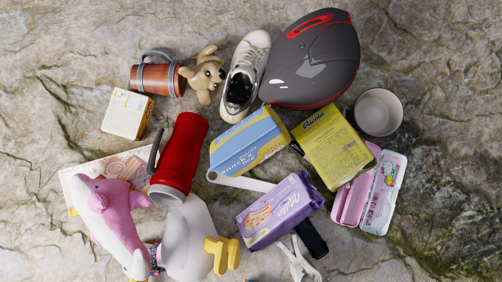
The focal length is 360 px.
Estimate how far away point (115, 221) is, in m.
0.670
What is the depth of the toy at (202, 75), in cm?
83.7
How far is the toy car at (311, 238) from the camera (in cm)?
83.6
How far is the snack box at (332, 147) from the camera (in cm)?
79.6
